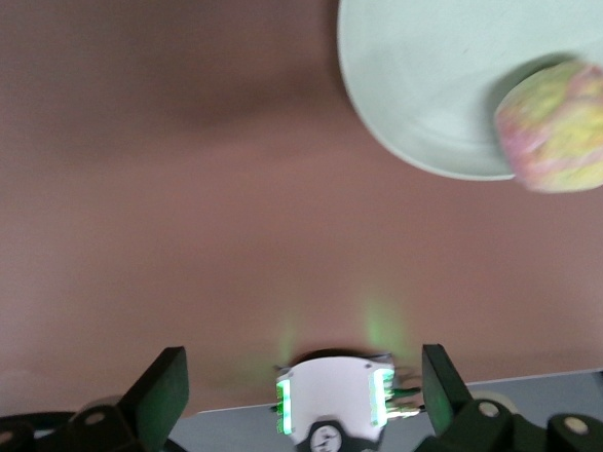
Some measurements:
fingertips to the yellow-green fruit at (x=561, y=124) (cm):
18.1
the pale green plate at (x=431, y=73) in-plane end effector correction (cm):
7.6 right; 13.4 up
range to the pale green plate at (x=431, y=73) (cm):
25.2
